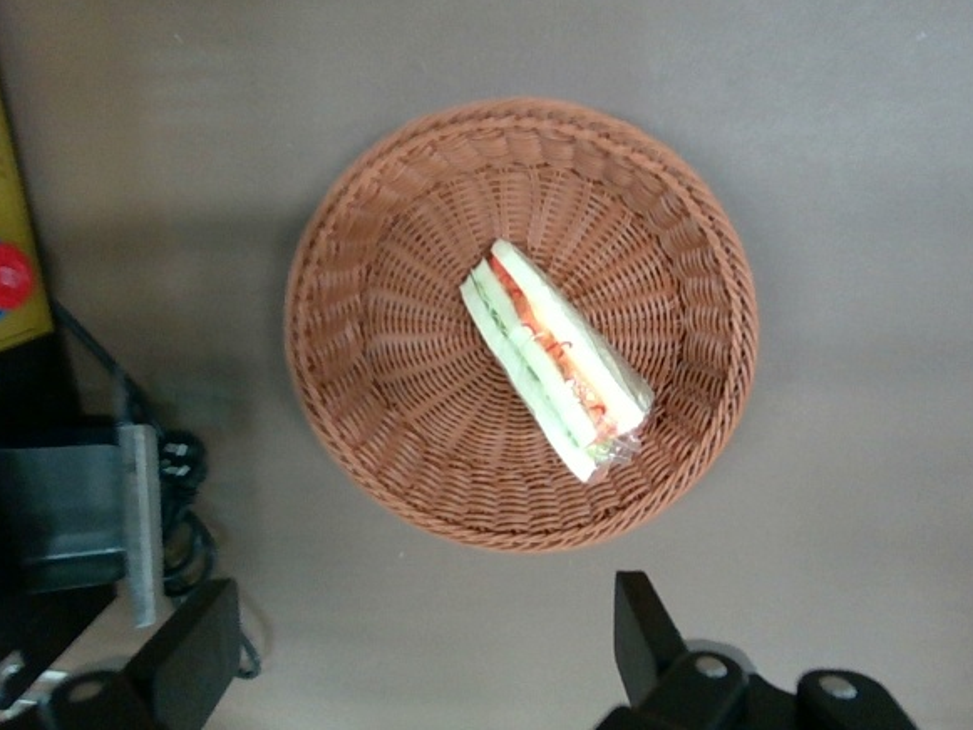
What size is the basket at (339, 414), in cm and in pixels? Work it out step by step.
Actual size ≈ 29.0 cm
Edges: (287, 325), (757, 325)
Size in the image = 757 - 287 = 470 px
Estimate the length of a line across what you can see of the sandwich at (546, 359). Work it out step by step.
Actual size ≈ 5.6 cm
Edges: (511, 383), (592, 329)
Size in the image = √((592 - 511)² + (383 - 329)²) = 97 px
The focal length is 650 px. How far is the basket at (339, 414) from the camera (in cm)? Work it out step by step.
Distance = focal length × actual size / size in the image = 650 × 29.0 / 470 = 40.1 cm
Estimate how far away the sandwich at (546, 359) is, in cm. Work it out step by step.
Distance = focal length × actual size / size in the image = 650 × 5.6 / 97 = 37.5 cm
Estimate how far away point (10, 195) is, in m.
0.430
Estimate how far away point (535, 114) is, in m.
0.365
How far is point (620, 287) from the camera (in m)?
0.428
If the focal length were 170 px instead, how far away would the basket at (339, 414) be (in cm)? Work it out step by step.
Distance = focal length × actual size / size in the image = 170 × 29.0 / 470 = 10.5 cm
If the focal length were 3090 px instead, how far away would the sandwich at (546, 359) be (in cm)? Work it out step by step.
Distance = focal length × actual size / size in the image = 3090 × 5.6 / 97 = 178.4 cm
